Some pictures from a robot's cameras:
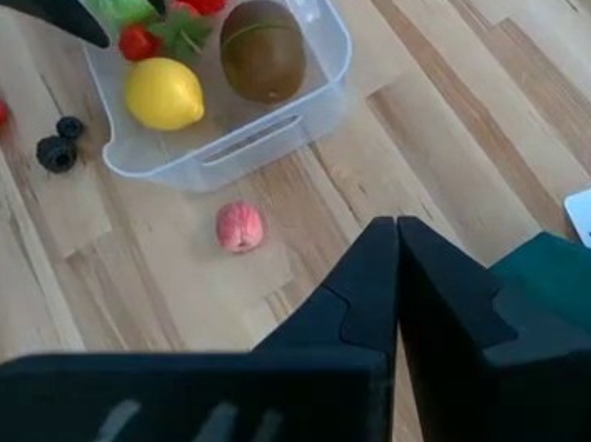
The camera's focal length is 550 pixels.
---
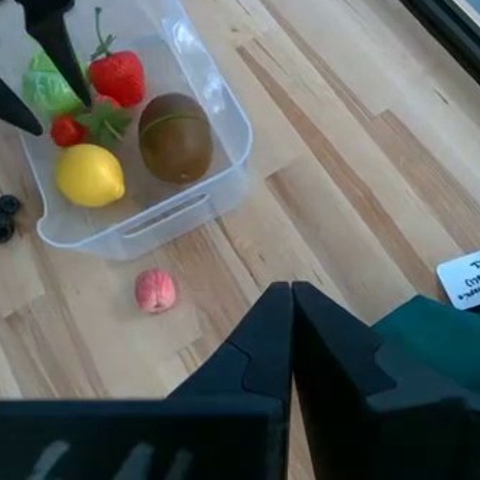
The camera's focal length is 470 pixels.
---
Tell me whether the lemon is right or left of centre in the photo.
Left.
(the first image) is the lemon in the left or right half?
Left.
